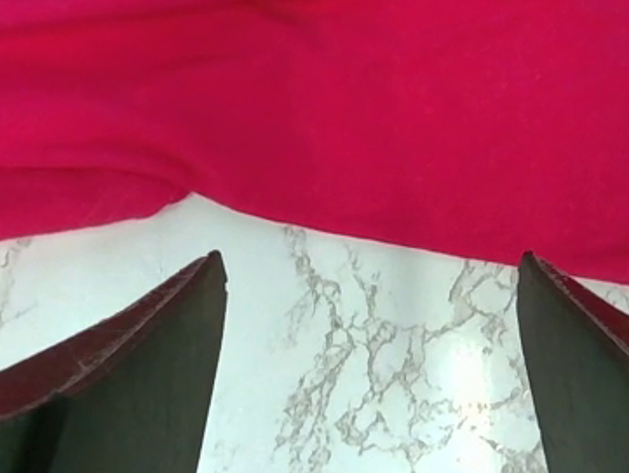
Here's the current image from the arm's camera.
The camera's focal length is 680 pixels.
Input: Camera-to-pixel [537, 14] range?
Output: Roughly 299 mm.
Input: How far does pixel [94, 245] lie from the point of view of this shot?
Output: Roughly 306 mm.
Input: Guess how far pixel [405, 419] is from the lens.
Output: Roughly 289 mm.
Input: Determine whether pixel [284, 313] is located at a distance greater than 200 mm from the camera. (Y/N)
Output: Y.
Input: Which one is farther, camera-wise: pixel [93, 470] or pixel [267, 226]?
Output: Pixel [267, 226].
